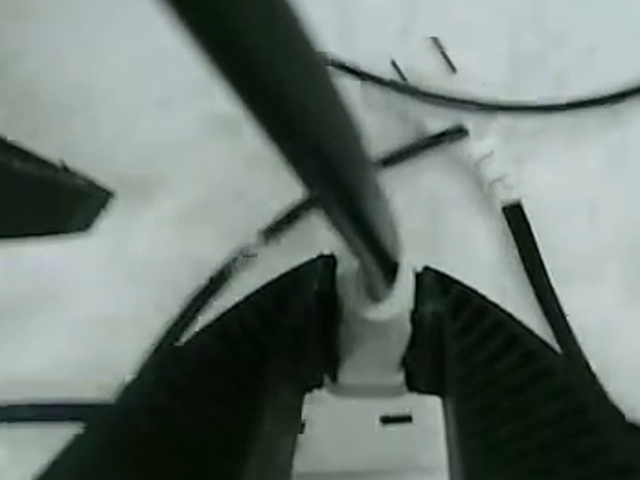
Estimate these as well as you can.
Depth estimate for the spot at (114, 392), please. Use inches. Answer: Its depth is about 8 inches.
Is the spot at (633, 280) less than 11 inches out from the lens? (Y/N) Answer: Y
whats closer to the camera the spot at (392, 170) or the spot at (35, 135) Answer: the spot at (392, 170)
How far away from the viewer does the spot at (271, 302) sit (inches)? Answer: The spot at (271, 302) sits about 5 inches away.
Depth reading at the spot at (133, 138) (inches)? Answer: It's 9 inches away.
